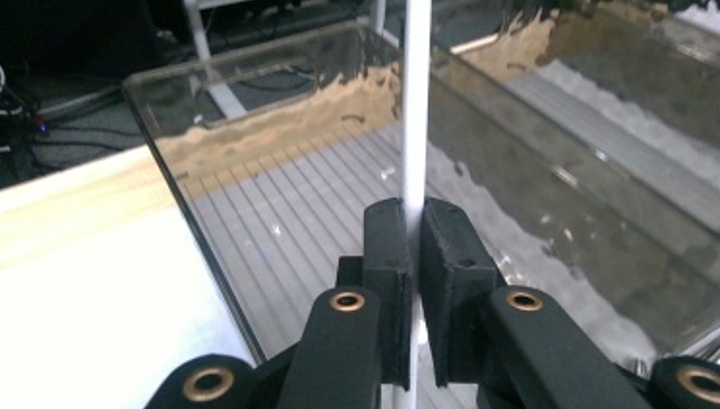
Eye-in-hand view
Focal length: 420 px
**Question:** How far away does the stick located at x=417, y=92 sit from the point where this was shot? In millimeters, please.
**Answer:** It's 101 millimeters away.

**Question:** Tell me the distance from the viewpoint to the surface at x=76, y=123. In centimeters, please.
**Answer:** Close to 134 centimeters.

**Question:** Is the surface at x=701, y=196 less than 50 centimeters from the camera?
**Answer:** Yes

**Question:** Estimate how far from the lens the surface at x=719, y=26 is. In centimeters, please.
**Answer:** Roughly 41 centimeters from the viewpoint.

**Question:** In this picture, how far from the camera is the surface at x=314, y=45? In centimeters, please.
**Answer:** Its depth is about 28 centimeters.

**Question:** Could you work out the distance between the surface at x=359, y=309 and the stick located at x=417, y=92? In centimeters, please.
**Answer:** Best guess: 6 centimeters.

